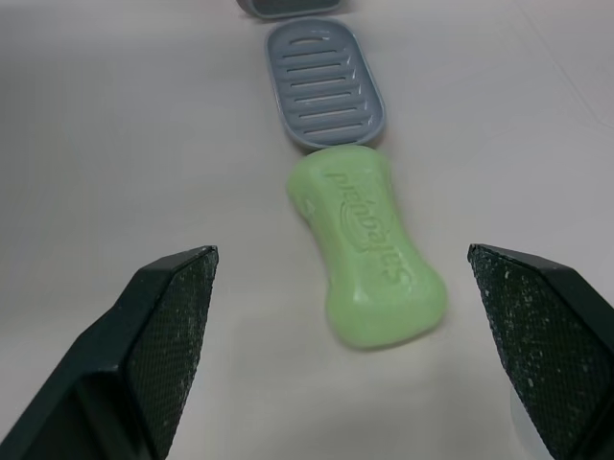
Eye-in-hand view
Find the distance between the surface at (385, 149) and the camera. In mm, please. 198
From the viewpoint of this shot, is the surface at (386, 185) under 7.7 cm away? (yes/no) No.
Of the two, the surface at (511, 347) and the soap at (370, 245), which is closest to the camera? surface at (511, 347)
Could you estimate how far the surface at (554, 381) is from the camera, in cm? 7
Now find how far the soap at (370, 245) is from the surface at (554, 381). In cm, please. 9
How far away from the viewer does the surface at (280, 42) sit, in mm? 230
